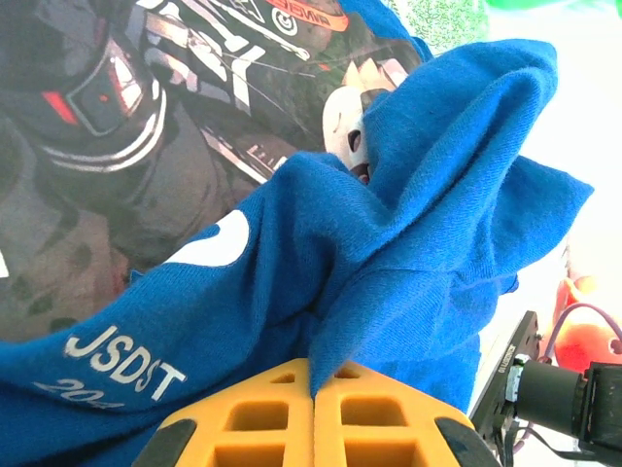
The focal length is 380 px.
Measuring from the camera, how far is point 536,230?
0.103 metres

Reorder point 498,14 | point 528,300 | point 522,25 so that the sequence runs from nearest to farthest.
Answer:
point 498,14
point 522,25
point 528,300

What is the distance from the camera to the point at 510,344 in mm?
419

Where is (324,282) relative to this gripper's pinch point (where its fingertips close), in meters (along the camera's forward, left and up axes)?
(0.001, -0.002, 0.023)

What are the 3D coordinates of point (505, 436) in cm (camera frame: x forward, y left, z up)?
(39.6, -20.8, -21.2)

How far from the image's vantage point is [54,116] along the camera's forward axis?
0.080 m

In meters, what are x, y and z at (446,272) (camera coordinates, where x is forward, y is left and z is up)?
(0.092, -0.033, -0.009)

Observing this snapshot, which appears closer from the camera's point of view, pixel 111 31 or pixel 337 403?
pixel 337 403

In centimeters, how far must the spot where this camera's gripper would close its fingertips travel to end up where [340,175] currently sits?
4.9

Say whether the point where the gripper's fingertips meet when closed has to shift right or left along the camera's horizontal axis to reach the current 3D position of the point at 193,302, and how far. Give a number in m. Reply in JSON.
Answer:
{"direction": "left", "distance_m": 0.026}

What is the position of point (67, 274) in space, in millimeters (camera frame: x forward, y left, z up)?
(77, 49, -8)

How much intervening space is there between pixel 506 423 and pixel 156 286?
0.432 m

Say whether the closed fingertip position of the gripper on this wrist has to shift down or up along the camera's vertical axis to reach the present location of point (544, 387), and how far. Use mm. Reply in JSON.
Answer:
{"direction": "down", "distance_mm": 113}

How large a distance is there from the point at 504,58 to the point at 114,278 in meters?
0.116

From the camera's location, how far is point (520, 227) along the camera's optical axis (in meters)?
0.104

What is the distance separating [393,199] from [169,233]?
0.182 feet

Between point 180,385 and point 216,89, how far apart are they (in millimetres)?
76

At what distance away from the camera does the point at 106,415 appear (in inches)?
3.01

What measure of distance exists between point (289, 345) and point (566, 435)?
1.270ft

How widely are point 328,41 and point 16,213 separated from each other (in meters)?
0.116

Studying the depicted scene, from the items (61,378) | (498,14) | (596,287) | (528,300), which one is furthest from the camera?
(596,287)

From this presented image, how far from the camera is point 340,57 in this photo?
0.467ft

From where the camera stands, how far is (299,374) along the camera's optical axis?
0.267 ft

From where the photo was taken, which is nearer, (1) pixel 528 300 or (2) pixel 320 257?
(2) pixel 320 257

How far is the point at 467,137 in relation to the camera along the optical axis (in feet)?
0.285

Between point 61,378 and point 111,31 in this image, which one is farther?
point 111,31

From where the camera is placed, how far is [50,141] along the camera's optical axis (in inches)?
3.09
